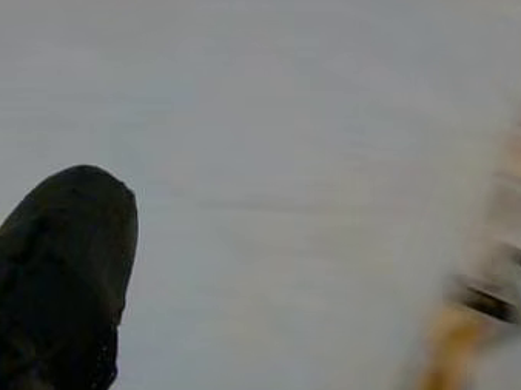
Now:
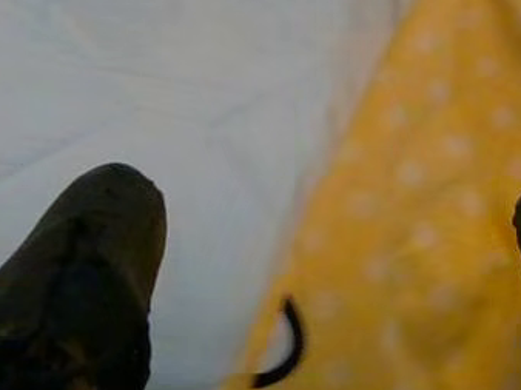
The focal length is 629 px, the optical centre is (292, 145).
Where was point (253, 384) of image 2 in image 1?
out of view
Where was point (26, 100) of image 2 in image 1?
hidden
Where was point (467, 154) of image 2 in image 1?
out of view
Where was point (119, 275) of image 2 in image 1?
on the gripper
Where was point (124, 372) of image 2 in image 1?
on the gripper
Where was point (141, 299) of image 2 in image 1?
on the gripper
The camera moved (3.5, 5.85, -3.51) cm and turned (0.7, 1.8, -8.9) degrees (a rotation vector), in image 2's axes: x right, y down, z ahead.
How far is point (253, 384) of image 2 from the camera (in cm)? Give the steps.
Match in image 1: out of view, so can't triangulate
Depth ≈ 23.6 cm
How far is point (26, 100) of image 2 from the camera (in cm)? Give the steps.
Match in image 1: hidden, so can't triangulate
Depth ≈ 27.9 cm
